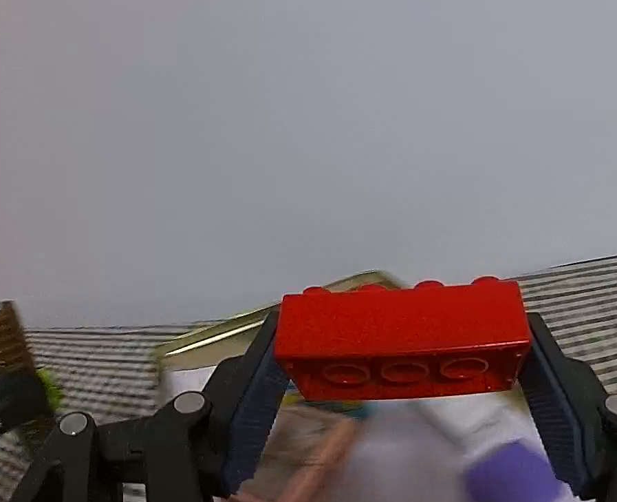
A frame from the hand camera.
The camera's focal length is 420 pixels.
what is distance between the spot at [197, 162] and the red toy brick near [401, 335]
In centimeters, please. About 31.6 centimeters
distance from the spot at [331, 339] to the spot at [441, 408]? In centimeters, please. About 14.9 centimeters
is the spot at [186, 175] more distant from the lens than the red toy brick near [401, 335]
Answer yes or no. Yes
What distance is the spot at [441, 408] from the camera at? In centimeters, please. About 21.9 centimeters
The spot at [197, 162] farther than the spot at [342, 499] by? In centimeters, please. About 17.3 centimeters
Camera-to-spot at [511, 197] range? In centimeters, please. About 34.7 centimeters
